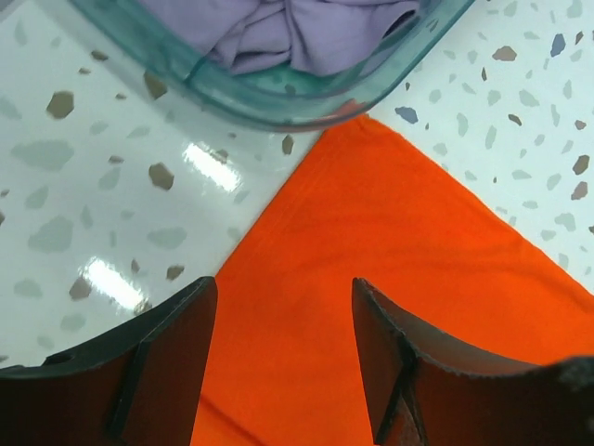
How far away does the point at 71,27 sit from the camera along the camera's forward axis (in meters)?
0.231

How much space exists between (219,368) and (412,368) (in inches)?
8.08

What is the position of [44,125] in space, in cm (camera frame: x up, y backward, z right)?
(6.4, -22.8, -16.5)

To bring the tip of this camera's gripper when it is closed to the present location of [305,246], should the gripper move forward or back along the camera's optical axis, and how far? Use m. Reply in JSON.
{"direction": "forward", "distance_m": 0.111}

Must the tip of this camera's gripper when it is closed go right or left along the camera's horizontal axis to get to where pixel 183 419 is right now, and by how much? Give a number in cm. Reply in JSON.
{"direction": "left", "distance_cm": 2.7}

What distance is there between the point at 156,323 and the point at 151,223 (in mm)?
161

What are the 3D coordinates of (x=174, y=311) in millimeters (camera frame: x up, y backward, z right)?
(-25, -103, -37)

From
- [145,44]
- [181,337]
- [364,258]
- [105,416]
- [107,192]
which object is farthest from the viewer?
[364,258]

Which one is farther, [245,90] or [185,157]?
[185,157]

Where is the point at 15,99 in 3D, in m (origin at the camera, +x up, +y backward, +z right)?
(0.079, -0.224, -0.181)

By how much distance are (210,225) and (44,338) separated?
126 mm

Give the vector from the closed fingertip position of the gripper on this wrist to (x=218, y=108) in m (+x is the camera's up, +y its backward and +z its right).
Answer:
(0.080, -0.024, -0.032)

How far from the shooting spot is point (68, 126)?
230 mm

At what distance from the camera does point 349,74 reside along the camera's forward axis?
0.245 m

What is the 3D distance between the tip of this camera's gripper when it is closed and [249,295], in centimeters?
11.0

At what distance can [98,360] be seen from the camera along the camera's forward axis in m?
0.070

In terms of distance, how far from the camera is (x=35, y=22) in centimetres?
22.7

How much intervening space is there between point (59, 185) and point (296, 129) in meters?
0.161

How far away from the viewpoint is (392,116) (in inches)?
10.79

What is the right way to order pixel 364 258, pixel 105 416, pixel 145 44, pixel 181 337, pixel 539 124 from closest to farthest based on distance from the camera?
pixel 105 416, pixel 181 337, pixel 145 44, pixel 364 258, pixel 539 124

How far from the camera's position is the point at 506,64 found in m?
0.294

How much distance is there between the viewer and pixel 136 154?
23.9 centimetres

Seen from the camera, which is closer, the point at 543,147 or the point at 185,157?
the point at 185,157

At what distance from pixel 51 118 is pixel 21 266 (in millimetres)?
95

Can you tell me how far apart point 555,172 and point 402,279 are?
16.6cm

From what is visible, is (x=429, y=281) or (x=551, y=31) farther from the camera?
(x=551, y=31)

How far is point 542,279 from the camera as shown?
296 mm
